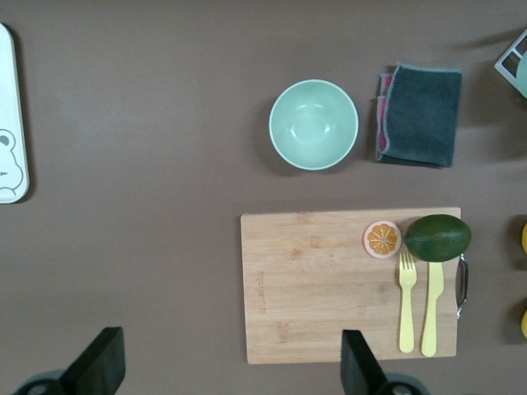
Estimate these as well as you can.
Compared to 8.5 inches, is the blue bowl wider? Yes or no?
no
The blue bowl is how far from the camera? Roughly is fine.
The depth is 21 inches.
